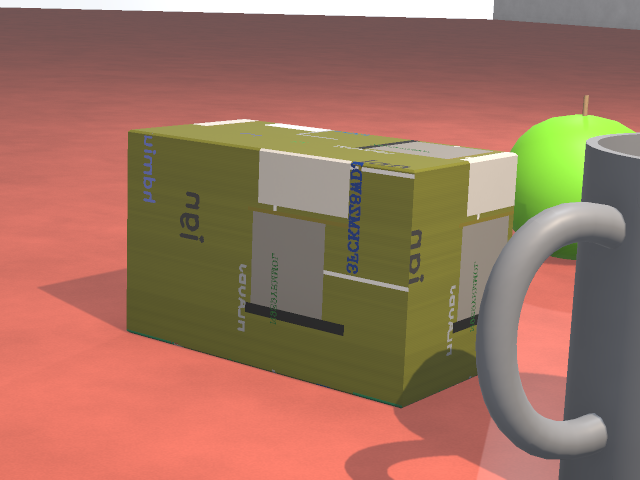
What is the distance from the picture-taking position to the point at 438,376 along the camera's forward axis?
1.371 feet

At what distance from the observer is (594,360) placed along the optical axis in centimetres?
31.9

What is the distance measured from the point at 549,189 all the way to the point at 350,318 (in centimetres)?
22.4

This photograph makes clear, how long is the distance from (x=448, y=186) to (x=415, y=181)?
20 mm

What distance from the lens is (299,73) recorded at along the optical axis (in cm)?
187.6

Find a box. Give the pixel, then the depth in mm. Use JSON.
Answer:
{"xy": [316, 251], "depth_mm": 415}

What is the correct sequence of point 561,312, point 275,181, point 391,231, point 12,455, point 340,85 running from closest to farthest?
point 12,455
point 391,231
point 275,181
point 561,312
point 340,85

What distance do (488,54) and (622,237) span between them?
2387mm

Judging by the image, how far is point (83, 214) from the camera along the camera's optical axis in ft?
2.327

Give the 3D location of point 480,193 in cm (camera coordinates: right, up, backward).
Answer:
(5.4, 1.6, -42.2)

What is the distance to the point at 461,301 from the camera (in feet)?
1.386

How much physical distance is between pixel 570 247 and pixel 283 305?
23.2cm

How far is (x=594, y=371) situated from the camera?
1.047ft

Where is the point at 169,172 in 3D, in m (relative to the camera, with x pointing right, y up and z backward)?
(-0.054, 0.024, -0.452)

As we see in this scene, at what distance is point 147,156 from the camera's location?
458 millimetres

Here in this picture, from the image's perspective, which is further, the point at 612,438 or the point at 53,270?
the point at 53,270

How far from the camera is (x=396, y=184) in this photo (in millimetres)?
392

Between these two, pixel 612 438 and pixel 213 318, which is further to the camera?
pixel 213 318
